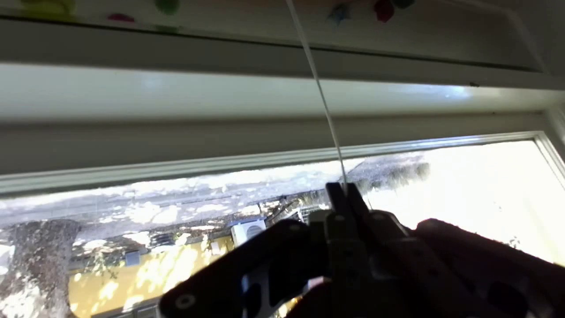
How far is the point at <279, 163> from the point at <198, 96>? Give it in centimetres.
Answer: 13.7cm.
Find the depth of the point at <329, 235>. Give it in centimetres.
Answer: 11.5cm.
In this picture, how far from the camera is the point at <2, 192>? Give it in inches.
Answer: 10.9in.
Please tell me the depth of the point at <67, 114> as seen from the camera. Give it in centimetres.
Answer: 29.6cm.
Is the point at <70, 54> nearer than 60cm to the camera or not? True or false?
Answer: True.
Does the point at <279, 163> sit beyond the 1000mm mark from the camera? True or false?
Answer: False.
